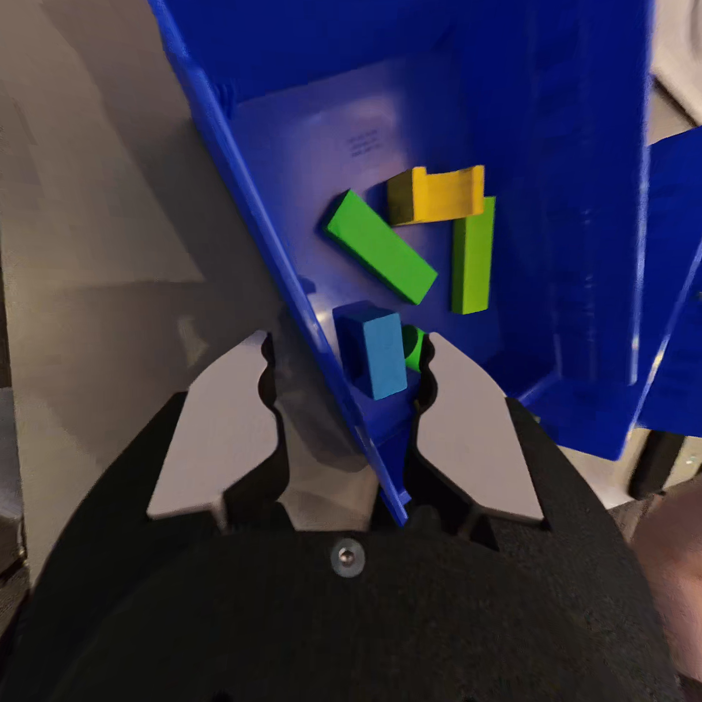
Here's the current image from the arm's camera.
The actual distance between the spot at pixel (576, 418) and the spot at pixel (418, 432) is close to 0.272 m.
The spot at pixel (452, 105) has a depth from the camera of 0.214 m.
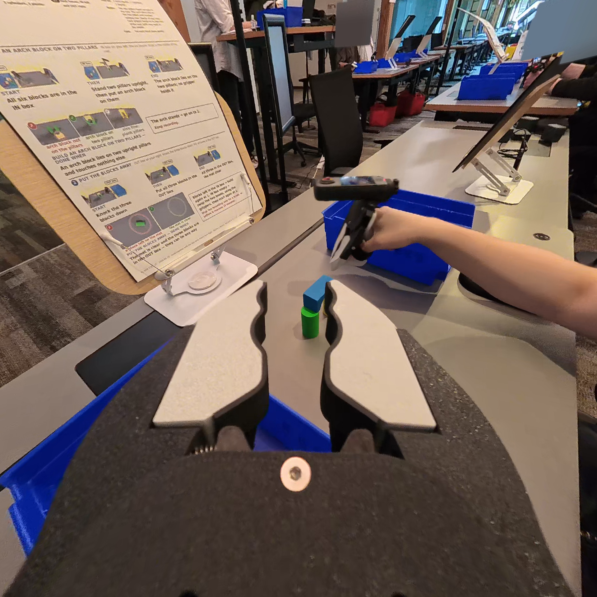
The actual distance between the spot at pixel (570, 413) and the spot at pixel (18, 116) is close to 0.780 m.
The spot at pixel (505, 181) has a depth from the camera of 0.938 m.
